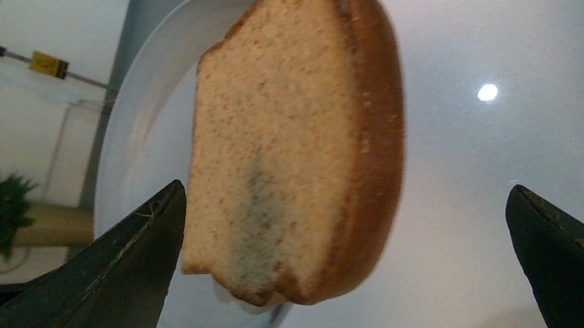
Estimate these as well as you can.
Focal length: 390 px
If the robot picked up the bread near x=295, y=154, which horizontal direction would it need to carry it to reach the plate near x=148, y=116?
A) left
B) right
A
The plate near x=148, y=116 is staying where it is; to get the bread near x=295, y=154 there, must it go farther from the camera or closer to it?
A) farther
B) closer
A
